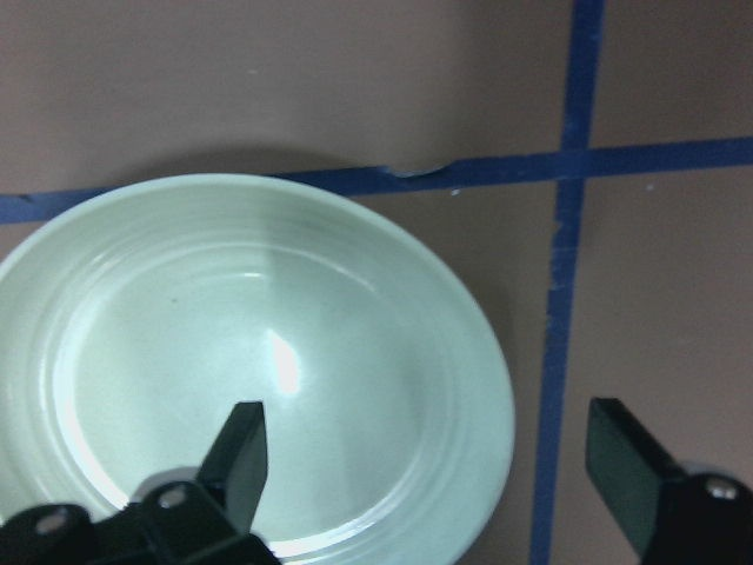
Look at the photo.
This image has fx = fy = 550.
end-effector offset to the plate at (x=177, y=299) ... left 8.8 cm, up 2.3 cm, forward 4.2 cm
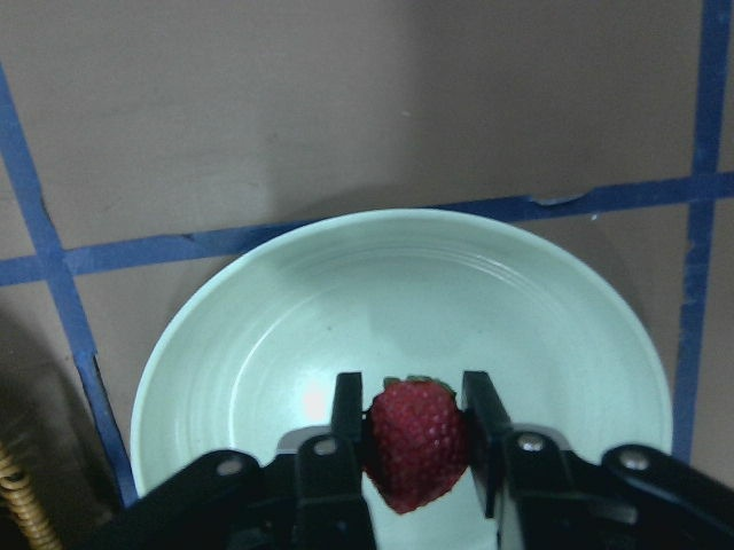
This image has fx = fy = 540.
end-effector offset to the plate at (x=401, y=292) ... left 0.3 cm, up 2.3 cm, forward 4.3 cm
